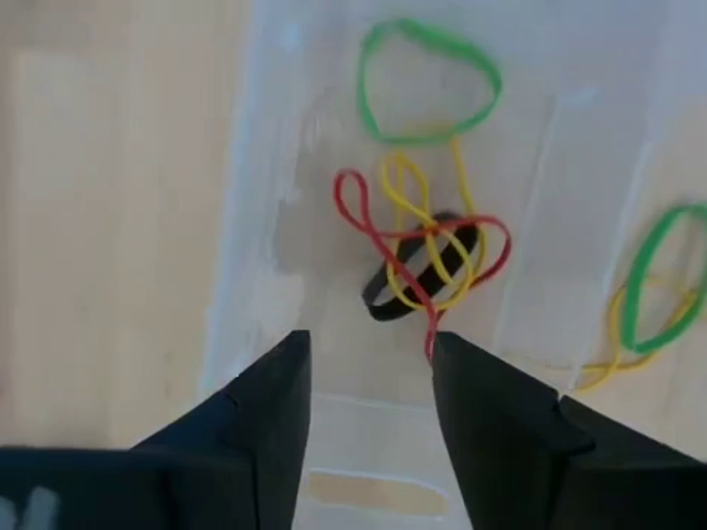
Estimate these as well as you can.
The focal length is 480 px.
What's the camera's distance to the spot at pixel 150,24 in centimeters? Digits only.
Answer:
19.8
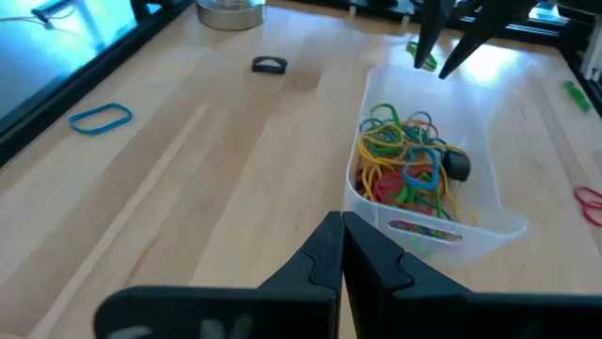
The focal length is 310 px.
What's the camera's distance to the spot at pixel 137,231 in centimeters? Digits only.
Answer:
28.0
